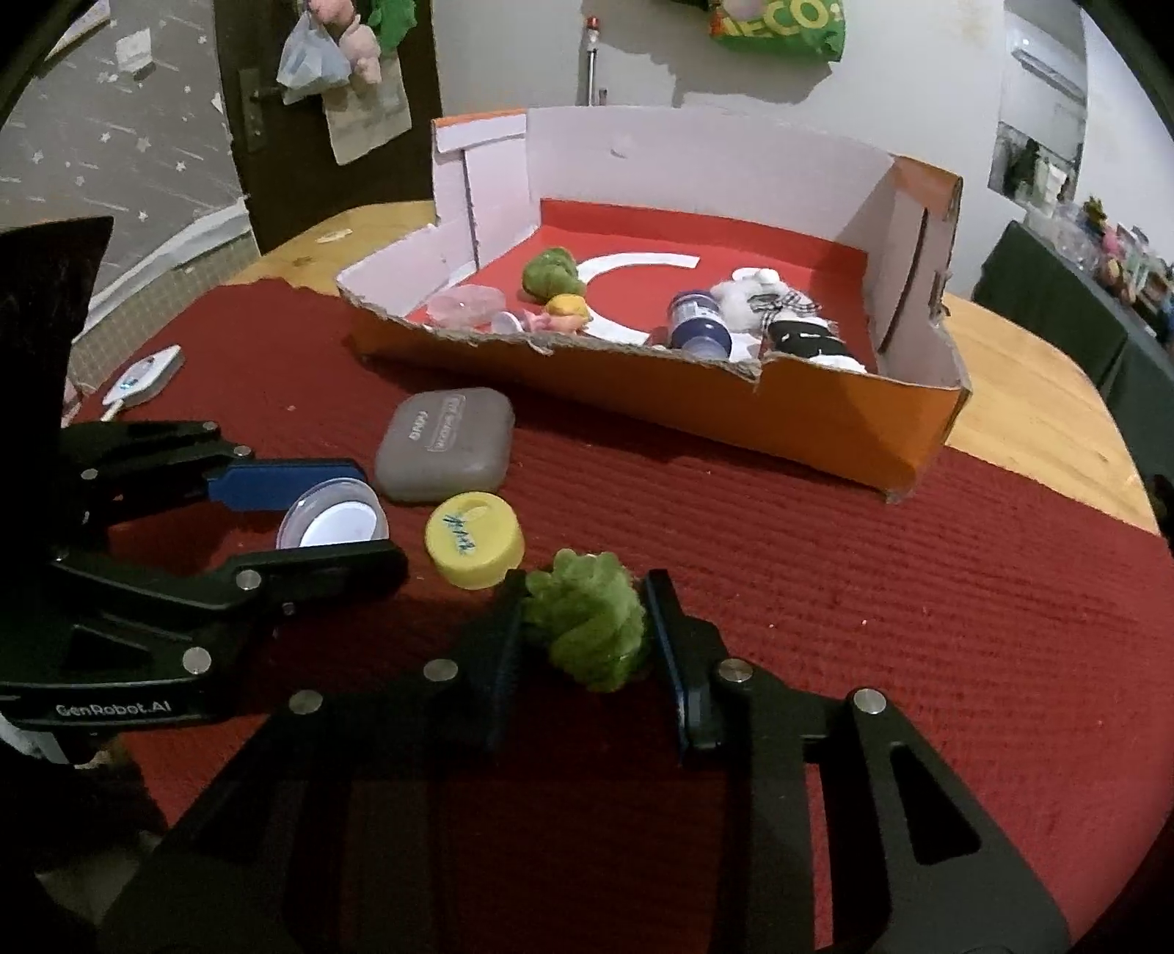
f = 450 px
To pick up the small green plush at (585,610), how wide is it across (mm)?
about 26 millimetres

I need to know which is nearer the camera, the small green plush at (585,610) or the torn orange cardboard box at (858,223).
the small green plush

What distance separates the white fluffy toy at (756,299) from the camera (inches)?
about 8.5 inches

